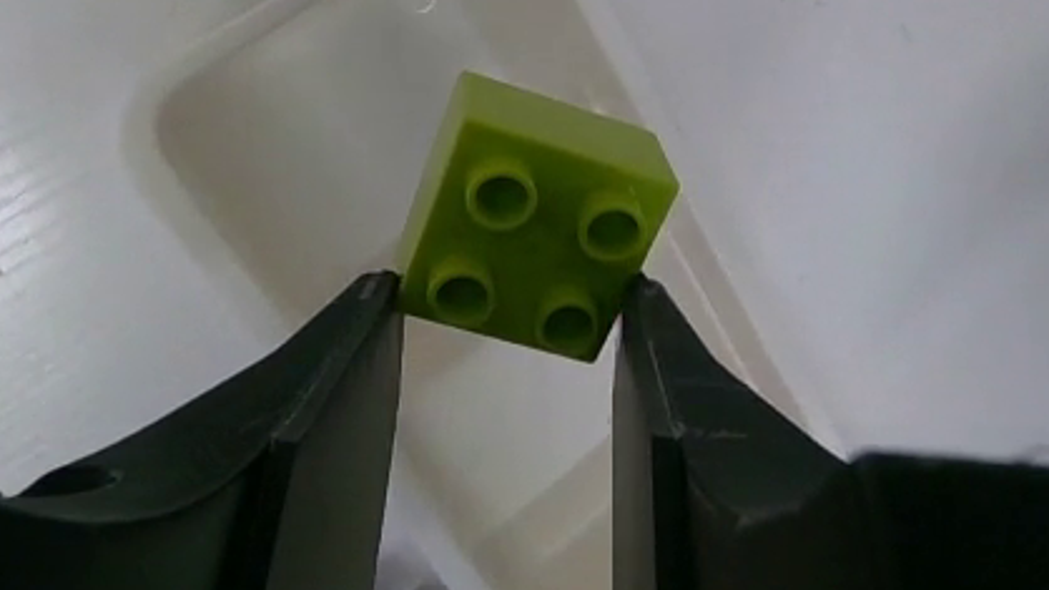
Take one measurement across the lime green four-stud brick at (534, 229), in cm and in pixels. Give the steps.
Physical size ≈ 3.6 cm
Endpoints: (499, 339), (574, 107)
Size in pixels = √((574 − 499)² + (339 − 107)²) = 244 px
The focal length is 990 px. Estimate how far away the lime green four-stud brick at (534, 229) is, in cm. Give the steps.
Distance = focal length × physical size / size in pixels = 990 × 3.6 / 244 = 14.6 cm
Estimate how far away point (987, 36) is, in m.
0.337
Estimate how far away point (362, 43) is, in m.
0.247
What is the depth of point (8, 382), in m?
0.226
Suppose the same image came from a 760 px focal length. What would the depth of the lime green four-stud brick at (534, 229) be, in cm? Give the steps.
Distance = focal length × physical size / size in pixels = 760 × 3.6 / 244 = 11.2 cm
